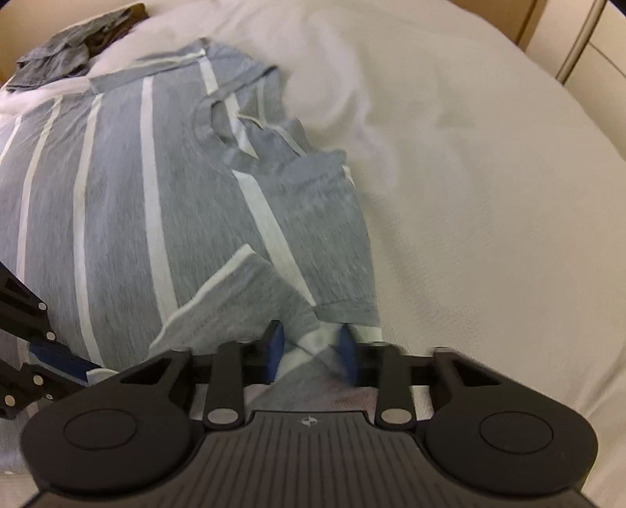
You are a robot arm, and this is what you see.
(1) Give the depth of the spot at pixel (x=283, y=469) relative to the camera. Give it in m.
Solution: ~0.044 meters.
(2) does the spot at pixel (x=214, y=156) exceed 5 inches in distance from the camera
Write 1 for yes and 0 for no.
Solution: 1
